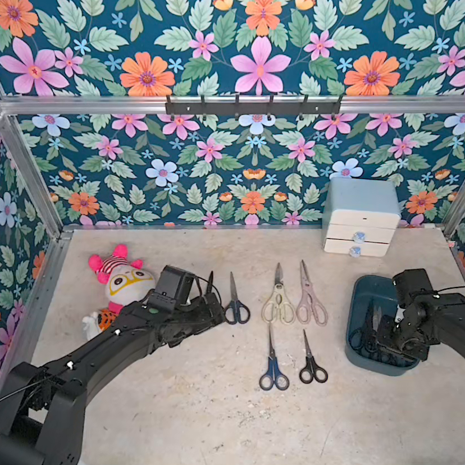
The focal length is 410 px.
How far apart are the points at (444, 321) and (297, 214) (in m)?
0.670
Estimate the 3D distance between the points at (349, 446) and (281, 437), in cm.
13.9
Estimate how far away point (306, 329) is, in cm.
101.2
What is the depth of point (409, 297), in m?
0.758
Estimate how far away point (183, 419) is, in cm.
87.7
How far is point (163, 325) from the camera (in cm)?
65.9
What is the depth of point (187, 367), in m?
0.953
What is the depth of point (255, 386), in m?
0.921
